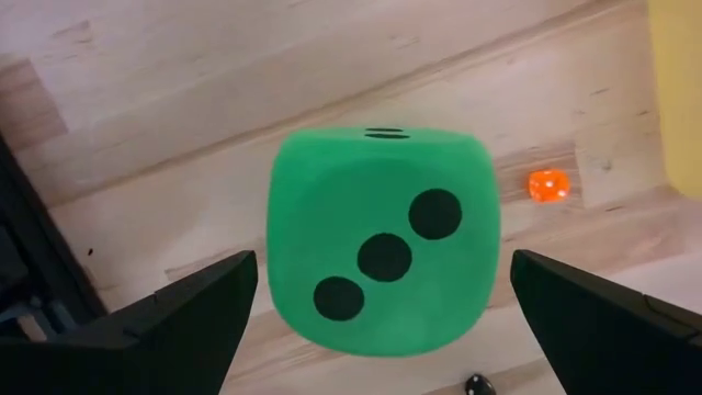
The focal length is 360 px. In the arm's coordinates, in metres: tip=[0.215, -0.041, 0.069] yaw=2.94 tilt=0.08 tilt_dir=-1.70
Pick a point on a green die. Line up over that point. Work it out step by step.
Green die: at (382, 241)
Spot straight below the gripper: (387, 262)
Error right in the image: about -0.002 m
Error up in the image: about 0.008 m
Image right, in the arm's axes = (cos(yaw), sin(yaw)) = (cos(2.94), sin(2.94)) = (-0.980, 0.200)
Image up, in the arm's axes = (-sin(yaw), cos(yaw)) = (-0.200, -0.980)
Move = error right * image right + error up * image up = -0.002 * (-0.980, 0.200) + 0.008 * (-0.200, -0.980) = (0.000, -0.008) m
Target = tip + move = (0.215, -0.041) + (0.000, -0.008) = (0.215, -0.049) m
Distance to move = sqrt(0.000^2 + (-0.008)^2) = 0.008 m
Lined up before the move (within 0.02 m)? 0.008 < 0.02, so yes
